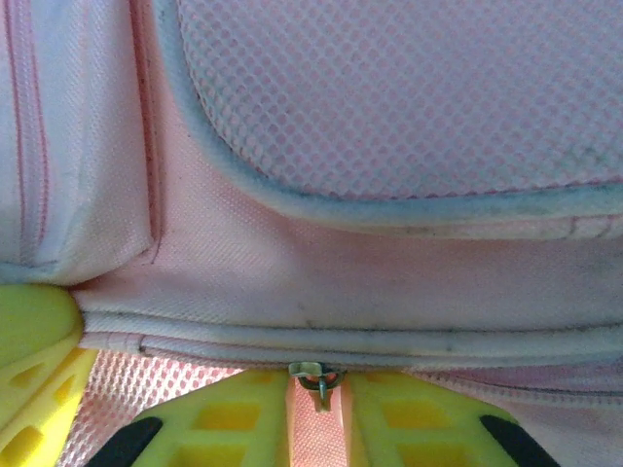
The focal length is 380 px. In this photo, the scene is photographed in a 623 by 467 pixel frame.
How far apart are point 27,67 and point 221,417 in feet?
0.254

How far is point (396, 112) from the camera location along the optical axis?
0.060 meters

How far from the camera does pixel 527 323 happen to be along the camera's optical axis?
3.00 inches

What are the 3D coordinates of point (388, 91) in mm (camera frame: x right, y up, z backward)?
(12, 23, -61)

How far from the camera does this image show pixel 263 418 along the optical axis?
2.50 inches

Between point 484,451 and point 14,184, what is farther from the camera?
point 14,184

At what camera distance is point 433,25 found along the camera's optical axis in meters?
0.064

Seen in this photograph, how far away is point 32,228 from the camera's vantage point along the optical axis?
8.0 cm

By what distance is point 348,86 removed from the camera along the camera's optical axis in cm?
6.2

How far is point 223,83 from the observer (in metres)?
0.065

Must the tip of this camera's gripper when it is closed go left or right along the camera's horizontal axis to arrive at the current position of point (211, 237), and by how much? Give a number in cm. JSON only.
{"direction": "left", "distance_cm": 2.3}

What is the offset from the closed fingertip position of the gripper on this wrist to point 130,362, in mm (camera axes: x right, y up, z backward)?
(-47, 3, -2)

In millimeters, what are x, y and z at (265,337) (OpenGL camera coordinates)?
(-10, -20, -78)

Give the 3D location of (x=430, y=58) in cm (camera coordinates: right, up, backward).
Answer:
(1.9, 2.9, -6.2)

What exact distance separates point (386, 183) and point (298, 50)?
2.9 centimetres

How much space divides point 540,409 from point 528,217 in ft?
0.172

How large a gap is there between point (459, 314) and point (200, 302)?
0.176 ft

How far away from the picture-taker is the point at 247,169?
0.212 feet

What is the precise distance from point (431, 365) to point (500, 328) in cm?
1.6

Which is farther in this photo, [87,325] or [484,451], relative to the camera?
[87,325]

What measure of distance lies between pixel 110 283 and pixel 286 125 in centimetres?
5.4

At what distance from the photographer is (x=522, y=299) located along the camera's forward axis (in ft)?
0.249

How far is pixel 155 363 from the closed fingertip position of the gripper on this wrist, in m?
0.041
